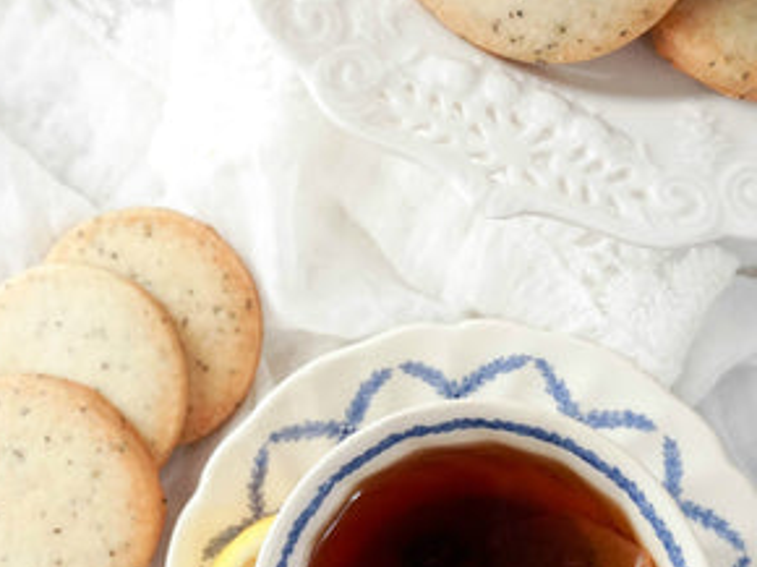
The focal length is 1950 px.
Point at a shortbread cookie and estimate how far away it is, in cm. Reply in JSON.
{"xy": [186, 299], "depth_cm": 48.6}
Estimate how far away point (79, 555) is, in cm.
47.3
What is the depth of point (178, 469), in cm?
49.1
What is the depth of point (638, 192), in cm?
40.1
